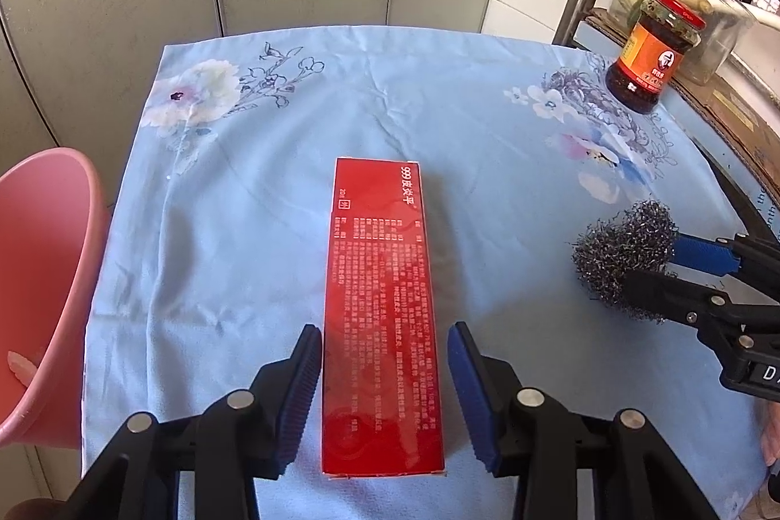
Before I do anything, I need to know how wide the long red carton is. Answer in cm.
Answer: 4.0 cm.
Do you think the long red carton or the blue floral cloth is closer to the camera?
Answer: The long red carton.
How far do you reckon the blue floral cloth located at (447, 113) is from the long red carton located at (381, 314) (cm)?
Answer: 16.3 cm.
